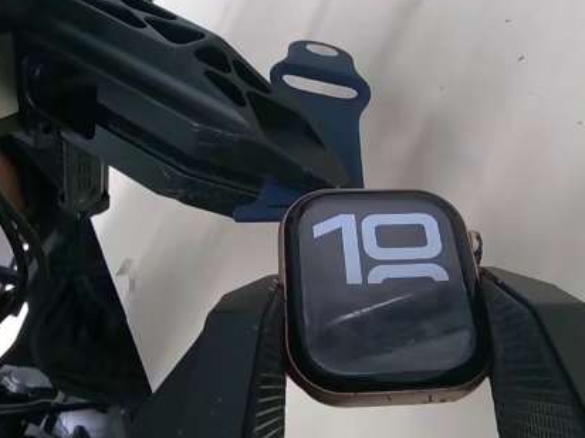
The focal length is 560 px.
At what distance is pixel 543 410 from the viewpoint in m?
0.07

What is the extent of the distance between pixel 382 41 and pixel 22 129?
15.2 centimetres

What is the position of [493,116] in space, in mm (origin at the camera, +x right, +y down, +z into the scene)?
(63, -32, 174)

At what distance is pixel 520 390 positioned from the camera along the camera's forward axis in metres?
0.08

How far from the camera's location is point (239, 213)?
4.79 inches

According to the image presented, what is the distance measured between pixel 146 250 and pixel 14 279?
7.9 centimetres

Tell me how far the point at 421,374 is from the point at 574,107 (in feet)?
0.34

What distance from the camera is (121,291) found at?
1.226ft

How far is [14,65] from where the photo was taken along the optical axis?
12.9 centimetres

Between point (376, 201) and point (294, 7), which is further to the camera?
point (294, 7)

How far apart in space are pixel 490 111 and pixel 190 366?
0.458ft

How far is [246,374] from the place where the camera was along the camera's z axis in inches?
2.67

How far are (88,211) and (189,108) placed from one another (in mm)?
79

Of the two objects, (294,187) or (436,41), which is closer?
(294,187)

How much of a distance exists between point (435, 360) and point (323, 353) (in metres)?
0.02

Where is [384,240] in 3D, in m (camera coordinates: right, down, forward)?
(0.016, 0.004, 0.100)

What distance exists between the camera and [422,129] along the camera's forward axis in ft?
0.65

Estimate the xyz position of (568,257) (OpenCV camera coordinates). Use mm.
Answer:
(70, 10, 138)

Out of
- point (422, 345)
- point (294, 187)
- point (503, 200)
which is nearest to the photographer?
point (422, 345)

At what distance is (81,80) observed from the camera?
0.404 ft

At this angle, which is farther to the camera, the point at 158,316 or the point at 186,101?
the point at 158,316

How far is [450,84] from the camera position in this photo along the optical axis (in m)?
0.19

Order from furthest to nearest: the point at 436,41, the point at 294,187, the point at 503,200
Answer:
the point at 436,41 → the point at 503,200 → the point at 294,187
